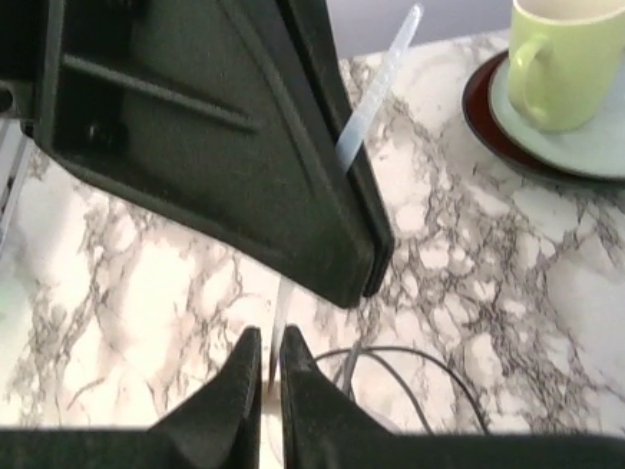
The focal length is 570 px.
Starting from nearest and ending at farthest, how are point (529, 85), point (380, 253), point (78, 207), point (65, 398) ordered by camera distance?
point (380, 253) → point (65, 398) → point (529, 85) → point (78, 207)

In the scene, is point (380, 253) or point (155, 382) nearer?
point (380, 253)

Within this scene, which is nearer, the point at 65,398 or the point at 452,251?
the point at 65,398

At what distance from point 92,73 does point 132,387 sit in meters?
0.305

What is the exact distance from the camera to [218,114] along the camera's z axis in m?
0.109

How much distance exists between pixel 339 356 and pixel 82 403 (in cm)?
18.0

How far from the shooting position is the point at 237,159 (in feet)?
0.354

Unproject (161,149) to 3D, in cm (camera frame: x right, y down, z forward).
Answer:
(-3.3, -1.8, 12.2)

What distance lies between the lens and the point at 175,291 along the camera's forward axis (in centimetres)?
43.2

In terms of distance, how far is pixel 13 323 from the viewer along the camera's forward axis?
43.0cm

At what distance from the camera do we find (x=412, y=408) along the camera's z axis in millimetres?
348

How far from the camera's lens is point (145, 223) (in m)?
0.489

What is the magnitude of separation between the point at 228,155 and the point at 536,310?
33.0 centimetres

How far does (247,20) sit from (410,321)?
1.040 feet

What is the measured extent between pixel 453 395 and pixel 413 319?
0.061 m

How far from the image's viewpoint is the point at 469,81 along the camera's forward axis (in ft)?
1.724

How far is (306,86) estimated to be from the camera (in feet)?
0.338

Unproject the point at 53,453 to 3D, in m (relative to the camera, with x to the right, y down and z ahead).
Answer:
(-0.015, 0.013, 0.031)

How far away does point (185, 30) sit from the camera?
11.3cm

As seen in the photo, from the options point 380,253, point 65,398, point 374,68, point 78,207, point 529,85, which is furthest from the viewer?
point 374,68

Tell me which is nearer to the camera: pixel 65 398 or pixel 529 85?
pixel 65 398

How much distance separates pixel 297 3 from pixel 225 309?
325mm

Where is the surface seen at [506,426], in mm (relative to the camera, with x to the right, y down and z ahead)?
(116, 115, 334)
